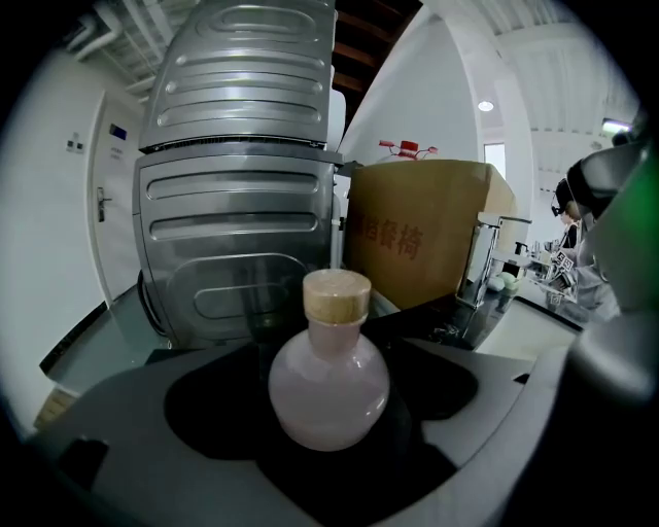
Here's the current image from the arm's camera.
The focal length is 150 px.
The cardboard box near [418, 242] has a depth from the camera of 0.373 metres.
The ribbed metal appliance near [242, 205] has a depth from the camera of 0.304 metres.
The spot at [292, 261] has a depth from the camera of 0.390 metres.
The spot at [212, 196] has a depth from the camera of 0.272 metres.
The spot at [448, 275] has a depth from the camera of 0.303 metres.
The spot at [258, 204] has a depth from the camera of 0.317 metres.
